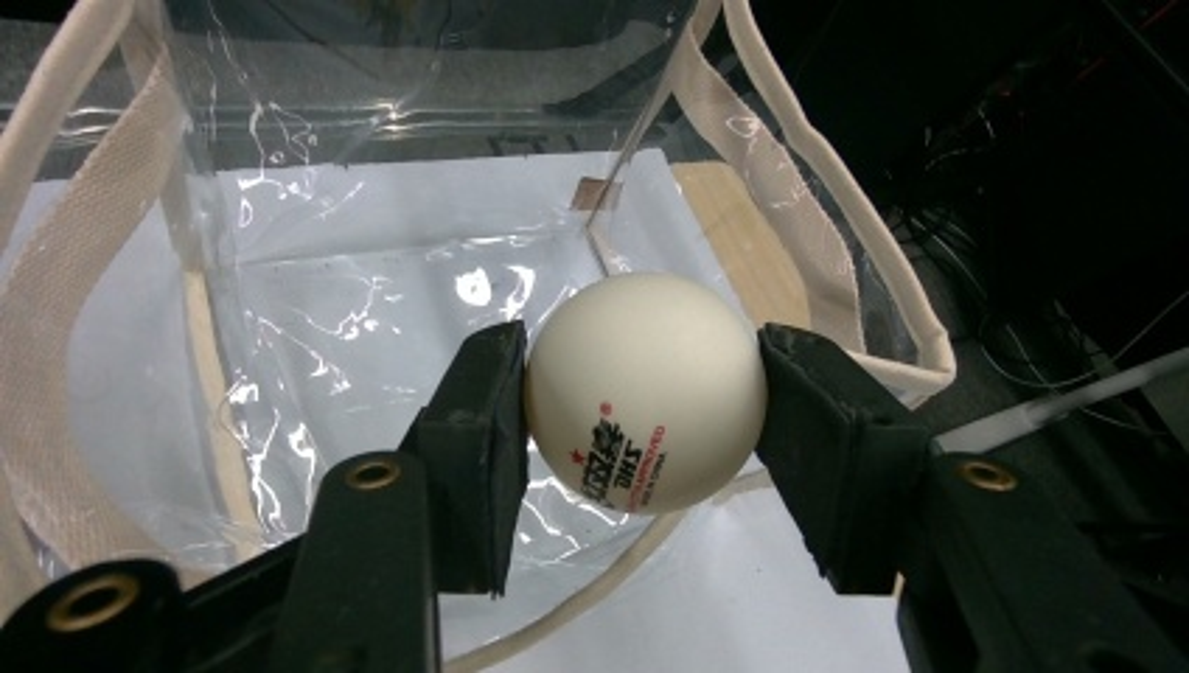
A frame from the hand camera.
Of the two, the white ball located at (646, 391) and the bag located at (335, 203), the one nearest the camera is the white ball.
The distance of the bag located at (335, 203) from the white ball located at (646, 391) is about 0.35 meters.
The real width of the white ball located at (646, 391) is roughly 0.03 meters.
